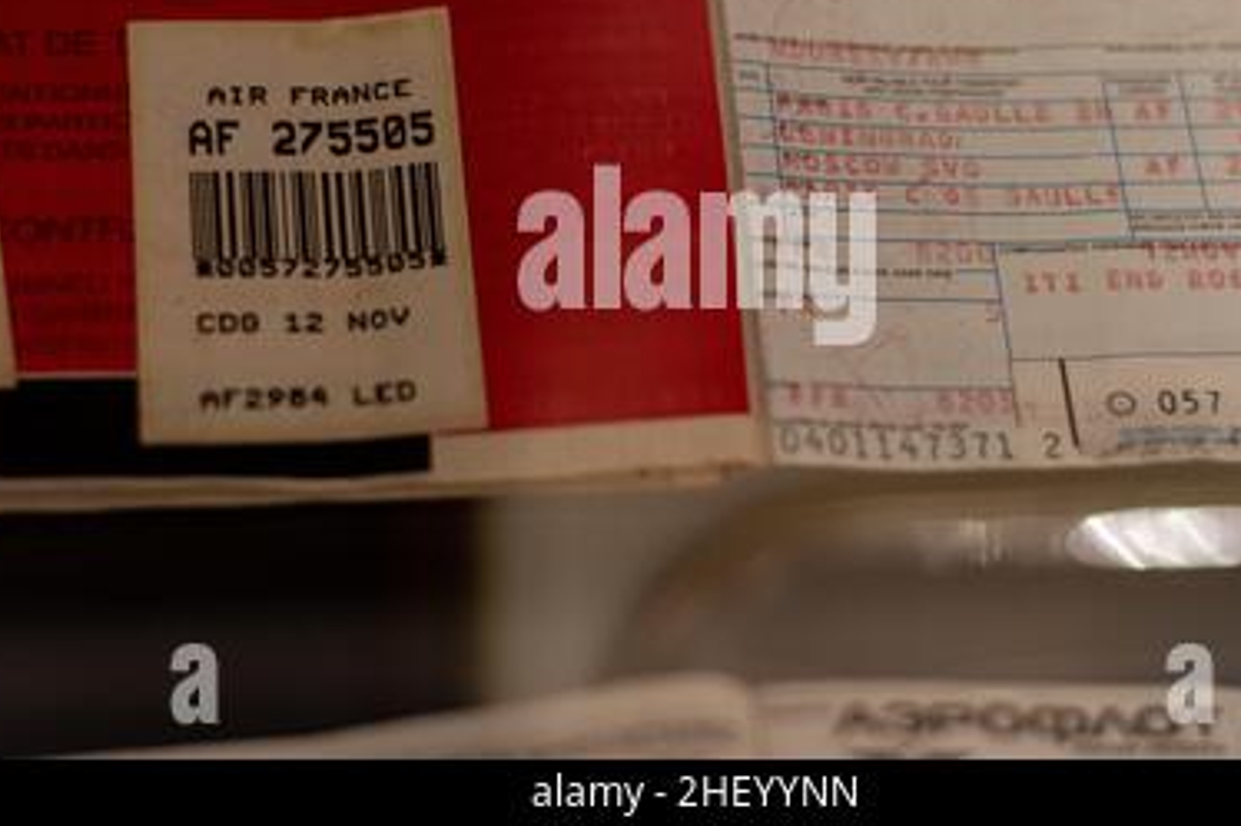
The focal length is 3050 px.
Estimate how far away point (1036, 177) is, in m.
0.46
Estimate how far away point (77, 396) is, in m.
0.44
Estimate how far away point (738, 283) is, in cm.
44.8
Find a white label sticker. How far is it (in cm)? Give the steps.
Position in the image: (300, 233)
Edge pixels: (283, 24), (320, 439)
Span in pixels = √((320 − 283)² + (439 − 24)²) = 417 px
True span ≈ 6.1 cm
Distance = focal length × true span ÷ span in pixels = 3050 × 6.1 ÷ 417 = 44.6 cm
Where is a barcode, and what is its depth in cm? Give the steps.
Position in the image: (316, 220)
Edge pixels: (194, 223), (439, 217)
Span in pixels = √((439 − 194)² + (223 − 217)²) = 245 px
True span ≈ 3.6 cm
Distance = focal length × true span ÷ span in pixels = 3050 × 3.6 ÷ 245 = 44.8 cm
